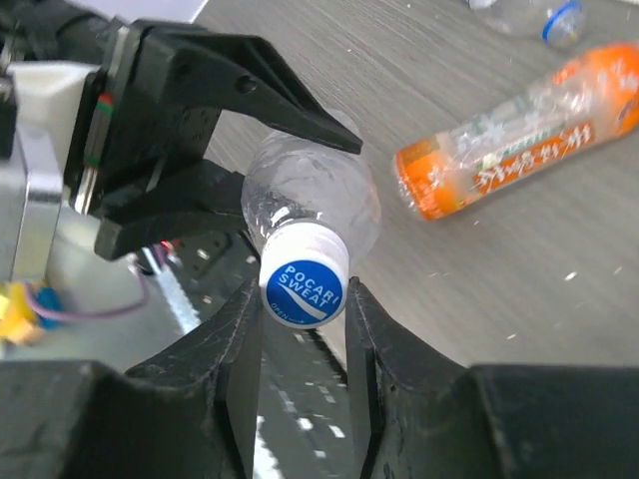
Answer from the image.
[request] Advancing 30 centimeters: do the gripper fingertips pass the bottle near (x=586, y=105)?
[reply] yes
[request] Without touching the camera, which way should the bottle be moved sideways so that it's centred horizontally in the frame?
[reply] left
